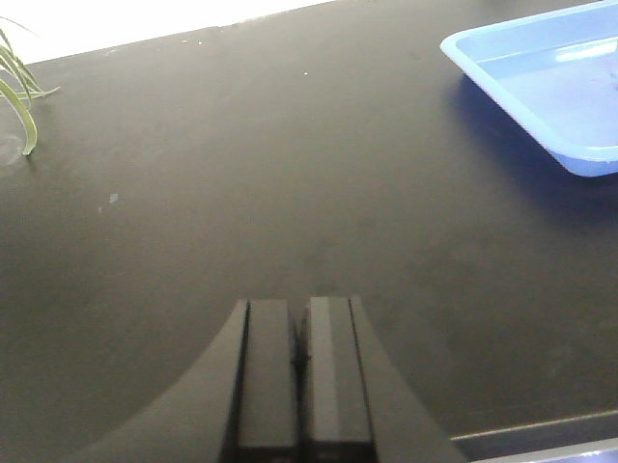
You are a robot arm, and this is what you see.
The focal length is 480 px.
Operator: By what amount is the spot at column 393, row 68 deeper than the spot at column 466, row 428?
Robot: ~31.3 centimetres
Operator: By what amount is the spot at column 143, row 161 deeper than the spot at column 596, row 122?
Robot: ~8.3 centimetres
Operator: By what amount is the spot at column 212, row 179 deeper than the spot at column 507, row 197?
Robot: ~8.6 centimetres
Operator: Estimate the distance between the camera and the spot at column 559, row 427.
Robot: ~20.6 centimetres
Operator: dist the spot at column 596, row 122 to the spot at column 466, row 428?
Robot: ~28.3 centimetres
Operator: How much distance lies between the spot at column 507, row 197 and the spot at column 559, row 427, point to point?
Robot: ~15.8 centimetres
